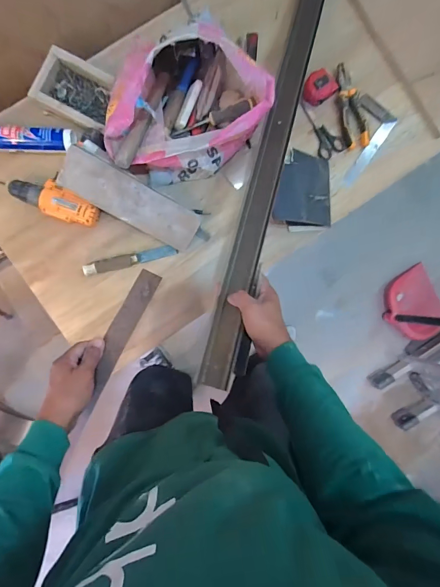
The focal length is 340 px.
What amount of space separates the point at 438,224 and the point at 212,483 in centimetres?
151.6

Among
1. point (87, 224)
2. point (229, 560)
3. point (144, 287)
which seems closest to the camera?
point (229, 560)

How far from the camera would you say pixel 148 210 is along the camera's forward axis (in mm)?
721

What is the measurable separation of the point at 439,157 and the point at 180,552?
1.64 m

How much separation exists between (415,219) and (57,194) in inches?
56.22

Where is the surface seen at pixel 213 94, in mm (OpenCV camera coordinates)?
(-15, -425, 729)

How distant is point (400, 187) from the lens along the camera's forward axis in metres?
1.48

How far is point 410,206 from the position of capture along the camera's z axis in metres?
1.49

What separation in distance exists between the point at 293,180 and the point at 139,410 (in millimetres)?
578

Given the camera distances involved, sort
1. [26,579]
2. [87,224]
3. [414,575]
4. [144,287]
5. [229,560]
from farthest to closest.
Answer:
[87,224]
[144,287]
[26,579]
[414,575]
[229,560]

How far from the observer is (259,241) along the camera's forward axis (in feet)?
1.93

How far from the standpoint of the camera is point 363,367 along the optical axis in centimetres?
138.3

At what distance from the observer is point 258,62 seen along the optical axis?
0.77 m

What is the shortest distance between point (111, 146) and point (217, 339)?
1.437 ft

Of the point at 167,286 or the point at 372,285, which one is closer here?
the point at 167,286

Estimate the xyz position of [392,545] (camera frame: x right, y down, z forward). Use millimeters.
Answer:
(158, 230, 312)

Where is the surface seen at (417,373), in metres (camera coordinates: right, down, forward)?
(0.767, 0.312, 1.328)

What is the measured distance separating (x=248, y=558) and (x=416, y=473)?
147.6 centimetres

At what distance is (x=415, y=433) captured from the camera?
1340mm

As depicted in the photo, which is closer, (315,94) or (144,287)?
(144,287)

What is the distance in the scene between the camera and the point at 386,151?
0.80 m

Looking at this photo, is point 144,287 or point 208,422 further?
point 144,287

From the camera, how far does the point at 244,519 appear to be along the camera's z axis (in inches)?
10.40
